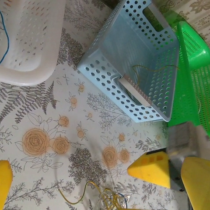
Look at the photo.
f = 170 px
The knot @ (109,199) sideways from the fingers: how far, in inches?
Should be 1.1 inches right.

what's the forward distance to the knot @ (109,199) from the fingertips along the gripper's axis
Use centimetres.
The knot @ (109,199) is 12.7 centimetres ahead.

